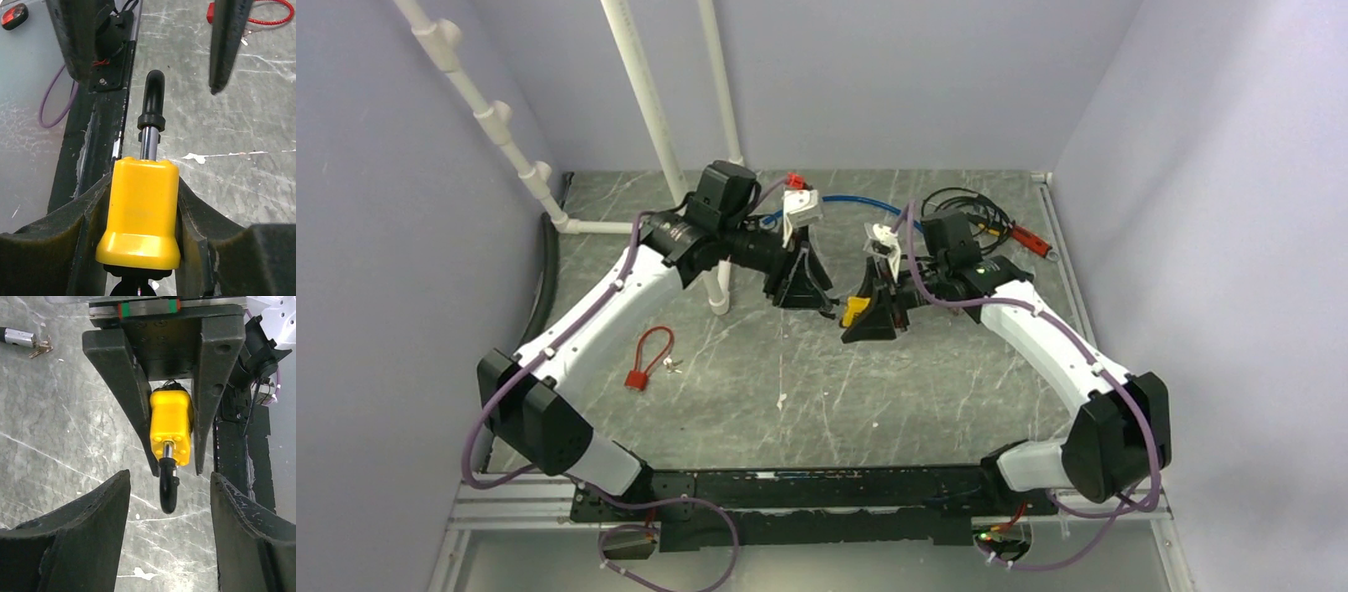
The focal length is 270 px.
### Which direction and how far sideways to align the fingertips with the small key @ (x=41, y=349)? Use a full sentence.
The side offset from the fingertips to the small key @ (x=41, y=349) works out to 23.0cm to the left.

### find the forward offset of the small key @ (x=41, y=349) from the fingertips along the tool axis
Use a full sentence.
Along where the gripper points, the separation between its tips and the small key @ (x=41, y=349) is 31.9cm.

